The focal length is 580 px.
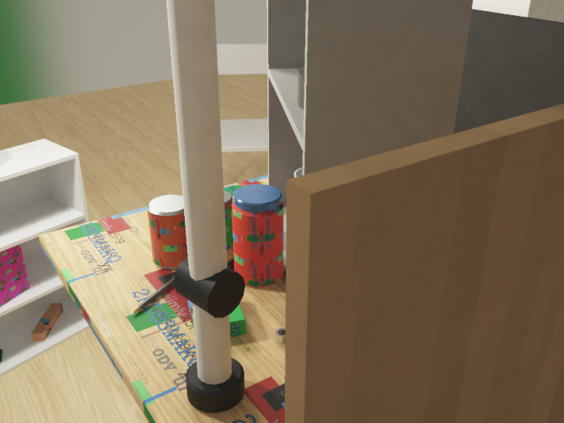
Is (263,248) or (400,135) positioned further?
(263,248)

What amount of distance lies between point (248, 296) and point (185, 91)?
458 mm

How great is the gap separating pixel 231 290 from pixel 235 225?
0.900 feet

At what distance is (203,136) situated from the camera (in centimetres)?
55.8

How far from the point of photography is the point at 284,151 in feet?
3.692

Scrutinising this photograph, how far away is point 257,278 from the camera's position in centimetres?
93.1

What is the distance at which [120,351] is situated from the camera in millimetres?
806

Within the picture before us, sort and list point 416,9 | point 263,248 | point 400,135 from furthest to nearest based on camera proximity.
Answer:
point 263,248 → point 400,135 → point 416,9

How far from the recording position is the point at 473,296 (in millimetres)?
402

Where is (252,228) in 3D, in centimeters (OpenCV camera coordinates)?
(-4.5, 2.6, 89.0)

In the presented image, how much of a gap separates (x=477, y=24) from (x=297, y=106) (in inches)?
31.28

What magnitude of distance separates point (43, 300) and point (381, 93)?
6.542ft

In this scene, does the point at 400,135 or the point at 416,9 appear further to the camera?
the point at 400,135

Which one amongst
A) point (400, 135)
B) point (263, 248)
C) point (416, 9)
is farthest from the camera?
point (263, 248)

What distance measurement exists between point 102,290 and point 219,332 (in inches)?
13.60

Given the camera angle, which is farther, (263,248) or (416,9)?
(263,248)

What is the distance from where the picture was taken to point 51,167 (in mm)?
2104

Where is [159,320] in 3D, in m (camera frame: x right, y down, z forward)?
(-0.184, 0.163, 0.868)

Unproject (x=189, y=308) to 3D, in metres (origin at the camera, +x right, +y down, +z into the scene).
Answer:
(-0.137, 0.144, 0.864)

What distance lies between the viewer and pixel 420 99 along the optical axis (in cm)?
69.3

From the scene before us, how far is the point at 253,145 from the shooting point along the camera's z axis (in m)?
2.721

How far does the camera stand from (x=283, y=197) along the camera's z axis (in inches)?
46.04

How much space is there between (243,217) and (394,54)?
0.348 meters
